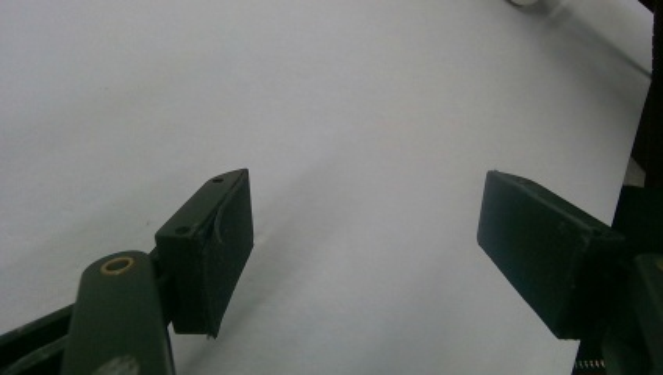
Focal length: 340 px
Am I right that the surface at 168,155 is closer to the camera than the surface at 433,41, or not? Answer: Yes.
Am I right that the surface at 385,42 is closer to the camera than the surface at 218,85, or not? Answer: No.
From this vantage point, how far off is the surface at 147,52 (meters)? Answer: Roughly 0.164 meters.
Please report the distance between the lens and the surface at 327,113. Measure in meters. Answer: Roughly 0.186 meters.
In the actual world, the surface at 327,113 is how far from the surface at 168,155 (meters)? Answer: Roughly 0.083 meters.
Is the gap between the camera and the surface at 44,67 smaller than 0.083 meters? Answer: No.
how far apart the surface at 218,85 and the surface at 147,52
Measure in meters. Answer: Roughly 0.036 meters.
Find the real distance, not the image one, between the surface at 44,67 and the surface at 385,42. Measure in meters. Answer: Roughly 0.186 meters.
